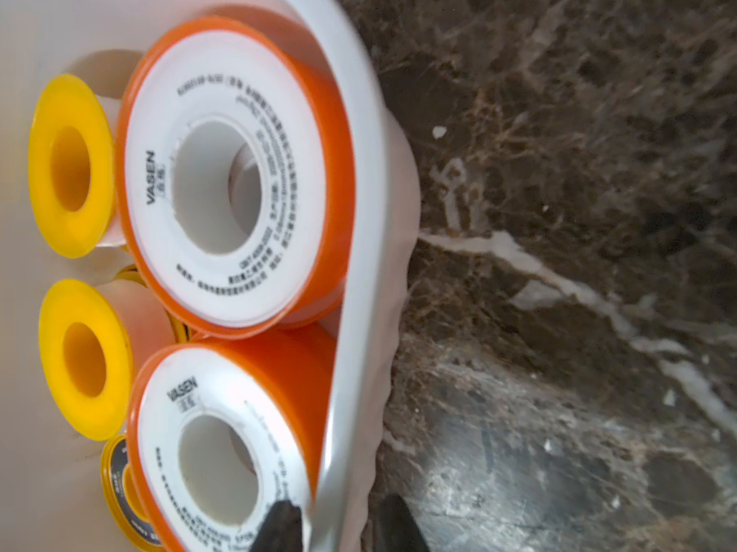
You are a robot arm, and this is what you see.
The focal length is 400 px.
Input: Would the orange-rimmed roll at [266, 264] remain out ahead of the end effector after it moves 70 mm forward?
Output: No
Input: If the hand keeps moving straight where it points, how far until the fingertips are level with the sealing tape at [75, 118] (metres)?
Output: 0.080 m.
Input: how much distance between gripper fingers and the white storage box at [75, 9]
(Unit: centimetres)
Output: Something like 16.2 cm.
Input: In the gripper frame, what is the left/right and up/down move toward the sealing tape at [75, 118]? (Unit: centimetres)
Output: In the end effector's frame, pointing the fingers straight at the sealing tape at [75, 118] calls for a shift of 8.8 cm to the left and 7.6 cm up.
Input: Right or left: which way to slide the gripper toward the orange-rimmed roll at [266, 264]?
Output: For the orange-rimmed roll at [266, 264], it's left.
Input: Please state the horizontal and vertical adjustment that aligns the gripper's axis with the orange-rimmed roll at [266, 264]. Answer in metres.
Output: It's 0.019 m to the left and 0.049 m up in the gripper's frame.
